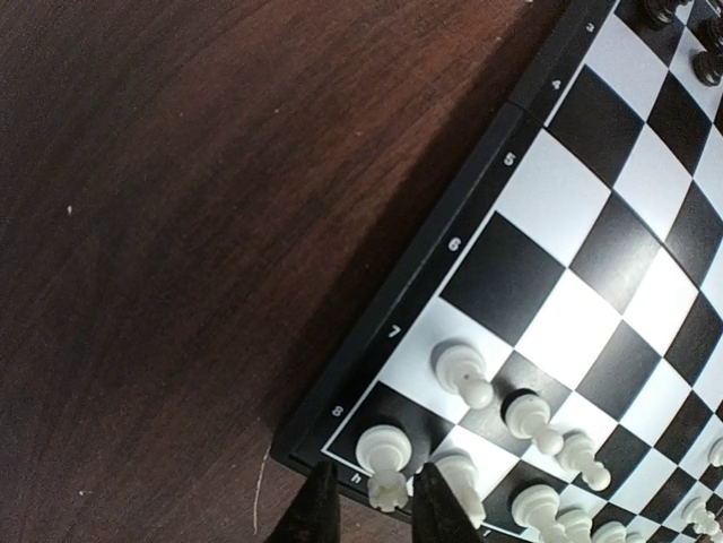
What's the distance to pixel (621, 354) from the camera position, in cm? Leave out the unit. 11.8
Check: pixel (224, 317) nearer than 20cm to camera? Yes.
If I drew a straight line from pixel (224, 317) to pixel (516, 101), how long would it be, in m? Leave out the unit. 0.122
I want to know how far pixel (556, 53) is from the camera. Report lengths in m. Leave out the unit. 0.101
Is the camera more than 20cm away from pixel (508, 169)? No.
